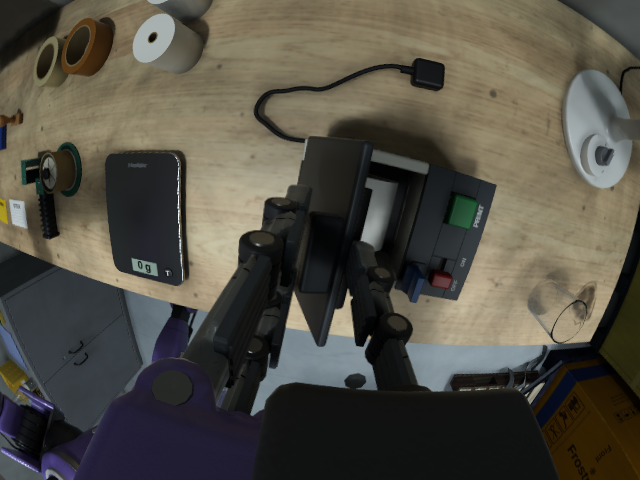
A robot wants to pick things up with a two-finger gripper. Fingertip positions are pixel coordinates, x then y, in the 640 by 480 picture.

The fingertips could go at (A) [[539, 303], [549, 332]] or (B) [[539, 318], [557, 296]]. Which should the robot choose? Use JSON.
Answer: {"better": "A", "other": "finger_hits_object"}

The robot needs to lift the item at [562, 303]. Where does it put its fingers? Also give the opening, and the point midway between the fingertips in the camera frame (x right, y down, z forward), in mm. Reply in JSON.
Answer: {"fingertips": [[535, 324], [572, 284]], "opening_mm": 89, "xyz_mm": [372, 103, 326]}

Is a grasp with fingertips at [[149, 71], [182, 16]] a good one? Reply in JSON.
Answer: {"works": true}

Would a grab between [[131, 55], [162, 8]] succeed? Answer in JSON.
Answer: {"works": false, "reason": "slips"}

